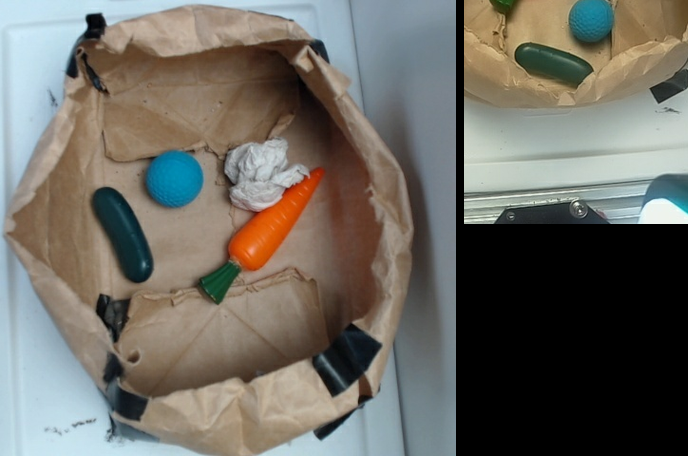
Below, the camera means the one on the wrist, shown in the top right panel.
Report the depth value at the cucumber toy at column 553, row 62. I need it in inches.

The cucumber toy at column 553, row 62 sits about 10.8 in away.

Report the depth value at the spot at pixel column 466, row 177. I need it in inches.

The spot at pixel column 466, row 177 sits about 10.8 in away.

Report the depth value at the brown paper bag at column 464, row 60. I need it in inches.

The brown paper bag at column 464, row 60 sits about 6.5 in away.

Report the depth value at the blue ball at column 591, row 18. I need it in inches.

The blue ball at column 591, row 18 sits about 10.7 in away.

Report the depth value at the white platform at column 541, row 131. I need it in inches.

The white platform at column 541, row 131 sits about 11.3 in away.

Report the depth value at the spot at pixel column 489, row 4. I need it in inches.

The spot at pixel column 489, row 4 sits about 11.1 in away.

